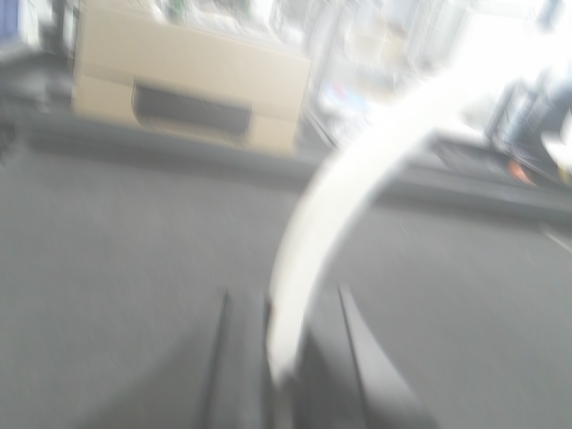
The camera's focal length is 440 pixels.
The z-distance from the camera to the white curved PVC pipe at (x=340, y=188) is three inches.
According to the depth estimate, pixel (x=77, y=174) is thirty-two inches from the camera.
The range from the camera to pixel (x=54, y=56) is sixty-one inches.
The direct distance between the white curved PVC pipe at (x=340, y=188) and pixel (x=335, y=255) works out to twenty-eight inches.
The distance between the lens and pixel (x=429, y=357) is twenty-four inches.
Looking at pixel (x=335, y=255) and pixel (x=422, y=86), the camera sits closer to pixel (x=422, y=86).
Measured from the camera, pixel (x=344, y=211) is three inches away.
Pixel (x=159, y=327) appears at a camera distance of twenty-one inches.
